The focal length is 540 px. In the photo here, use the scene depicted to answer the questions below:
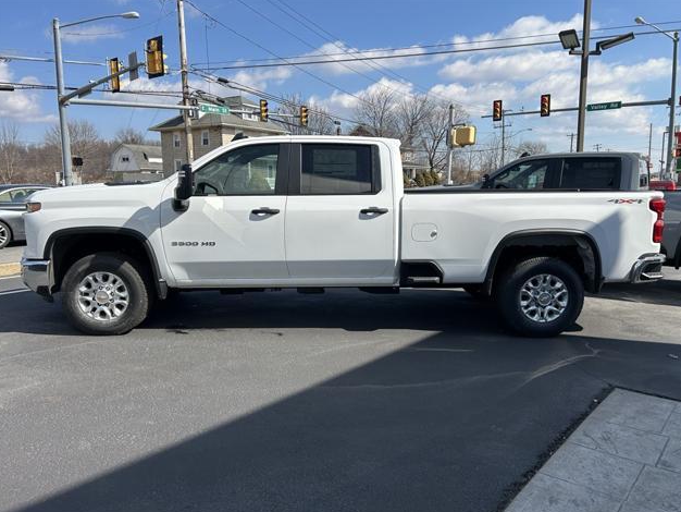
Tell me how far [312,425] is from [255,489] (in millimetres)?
831

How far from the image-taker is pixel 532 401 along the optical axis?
4.10 meters

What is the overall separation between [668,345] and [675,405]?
179cm

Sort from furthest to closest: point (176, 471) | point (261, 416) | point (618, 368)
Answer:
point (618, 368) > point (261, 416) > point (176, 471)

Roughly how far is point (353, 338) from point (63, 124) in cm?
2298

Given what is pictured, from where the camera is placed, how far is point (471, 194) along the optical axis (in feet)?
18.0

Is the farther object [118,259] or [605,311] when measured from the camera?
[605,311]

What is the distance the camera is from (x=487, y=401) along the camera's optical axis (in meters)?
4.12

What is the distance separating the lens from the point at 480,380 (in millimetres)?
4545

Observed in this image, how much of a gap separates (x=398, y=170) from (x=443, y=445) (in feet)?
10.1

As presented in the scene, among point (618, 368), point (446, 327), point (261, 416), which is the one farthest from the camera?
point (446, 327)

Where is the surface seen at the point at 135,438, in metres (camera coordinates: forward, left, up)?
(3.54, 1.36, -1.21)

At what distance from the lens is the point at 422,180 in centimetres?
4270

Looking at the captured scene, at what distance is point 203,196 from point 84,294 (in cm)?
166

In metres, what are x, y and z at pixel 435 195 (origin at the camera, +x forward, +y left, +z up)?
(5.47, -0.97, 0.62)

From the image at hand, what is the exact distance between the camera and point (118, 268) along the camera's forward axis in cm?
559

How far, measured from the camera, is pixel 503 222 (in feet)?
17.9

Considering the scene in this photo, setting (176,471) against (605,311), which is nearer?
(176,471)

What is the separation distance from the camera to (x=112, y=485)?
9.87 feet

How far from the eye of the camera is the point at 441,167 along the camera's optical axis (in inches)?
2555

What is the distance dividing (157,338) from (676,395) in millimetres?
4852

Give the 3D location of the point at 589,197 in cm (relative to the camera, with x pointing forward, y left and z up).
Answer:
(543, -252, 59)

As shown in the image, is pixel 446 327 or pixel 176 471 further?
pixel 446 327
